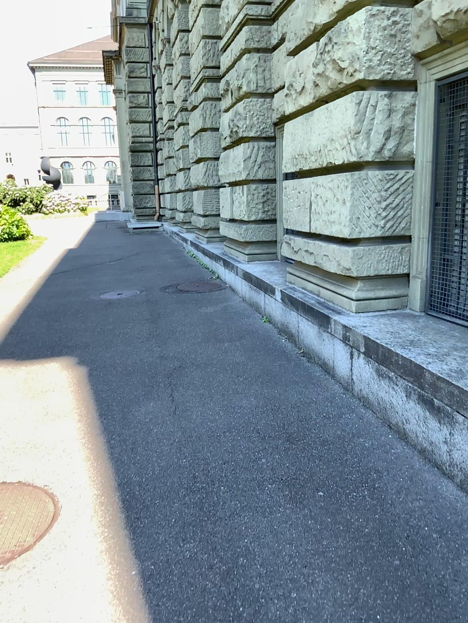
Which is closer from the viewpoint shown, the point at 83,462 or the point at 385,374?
the point at 83,462

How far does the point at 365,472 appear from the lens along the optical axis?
8.37 feet

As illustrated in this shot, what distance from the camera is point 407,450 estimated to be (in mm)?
2750

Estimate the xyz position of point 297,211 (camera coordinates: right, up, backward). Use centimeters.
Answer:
(55, 80, -445)

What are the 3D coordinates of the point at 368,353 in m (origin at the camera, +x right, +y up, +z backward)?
(0.83, -0.30, -3.20)

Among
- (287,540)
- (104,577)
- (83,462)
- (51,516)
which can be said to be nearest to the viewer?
(104,577)

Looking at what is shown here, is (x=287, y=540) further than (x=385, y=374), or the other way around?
(x=385, y=374)

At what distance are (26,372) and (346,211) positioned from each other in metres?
2.81

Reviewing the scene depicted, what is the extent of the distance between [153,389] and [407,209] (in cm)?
220

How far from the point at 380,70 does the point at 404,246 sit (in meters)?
1.18

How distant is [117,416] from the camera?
11.0 ft

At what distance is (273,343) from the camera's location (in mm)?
4625

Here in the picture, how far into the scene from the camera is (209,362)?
4234 mm

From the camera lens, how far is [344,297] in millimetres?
4004

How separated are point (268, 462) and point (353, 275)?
5.26ft

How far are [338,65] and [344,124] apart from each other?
1.30 ft

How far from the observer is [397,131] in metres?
3.51

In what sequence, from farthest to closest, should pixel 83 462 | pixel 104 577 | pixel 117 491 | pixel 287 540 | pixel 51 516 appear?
1. pixel 83 462
2. pixel 117 491
3. pixel 51 516
4. pixel 287 540
5. pixel 104 577

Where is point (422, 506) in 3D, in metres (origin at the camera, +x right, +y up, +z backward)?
(0.83, -0.88, -2.28)

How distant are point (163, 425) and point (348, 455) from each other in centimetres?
113

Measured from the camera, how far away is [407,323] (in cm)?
337

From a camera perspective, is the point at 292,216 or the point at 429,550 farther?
the point at 292,216

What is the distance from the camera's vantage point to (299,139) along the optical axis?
13.9 feet
